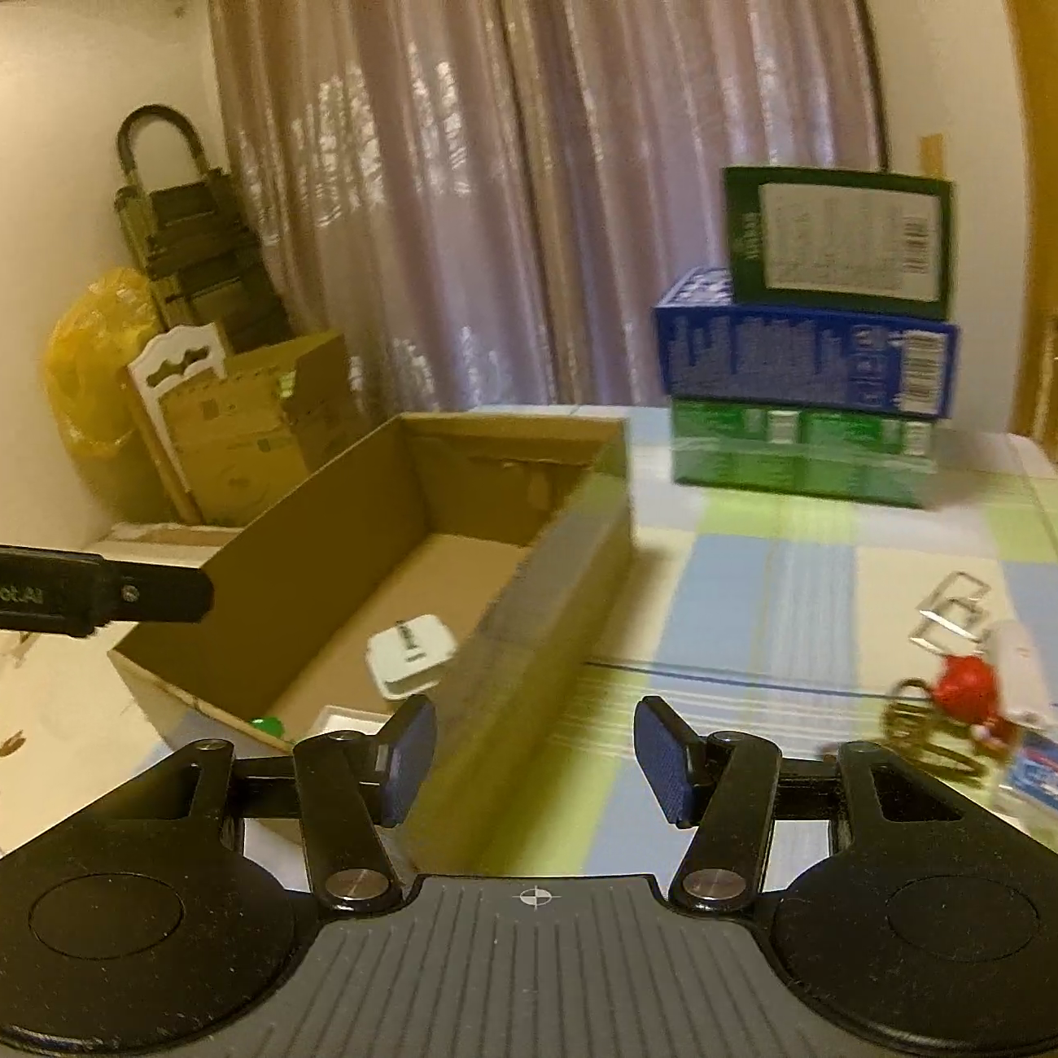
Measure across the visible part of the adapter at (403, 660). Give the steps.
True size ≈ 6.7 cm
Edges: (371, 678), (452, 633)
Size in pixels = √((452 − 371)² + (678 − 633)²) = 93 px
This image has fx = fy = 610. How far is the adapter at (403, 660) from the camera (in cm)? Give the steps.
Depth = focal length × true size ÷ size in pixels = 610 × 6.7 ÷ 93 = 43.9 cm
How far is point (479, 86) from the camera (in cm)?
123.1
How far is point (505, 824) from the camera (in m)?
0.332
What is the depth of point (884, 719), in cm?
33.9
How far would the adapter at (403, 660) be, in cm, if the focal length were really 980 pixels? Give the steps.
Depth = focal length × true size ÷ size in pixels = 980 × 6.7 ÷ 93 = 70.6 cm
